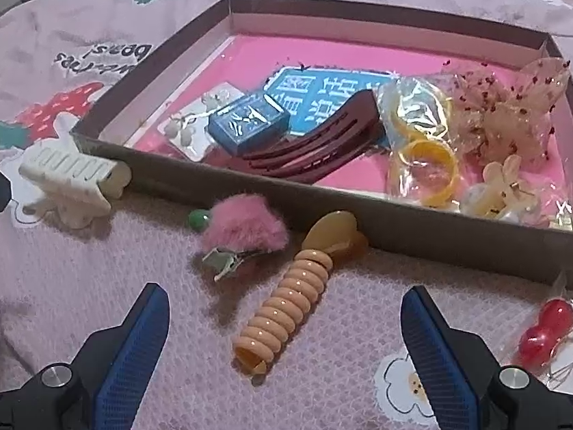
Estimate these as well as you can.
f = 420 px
[request] Poking the sheer speckled bow seen at [507, 114] so it moves toward the image's vertical centre line: right or left side? Answer in JSON.
[reply] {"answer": "right"}
[request] In a Cartesian frame with y pointing up over the image, would subtracting the y of the sheer speckled bow seen at [507, 114] from the y of the pink fluffy clip seen at [244, 233] give a negative or positive number? Answer in JSON.
[reply] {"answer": "negative"}
[request] Which of the two gets the larger horizontal pixel coordinate, the sheer speckled bow seen at [507, 114] or the pink fluffy clip seen at [244, 233]? Answer in JSON.
[reply] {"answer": "the sheer speckled bow"}
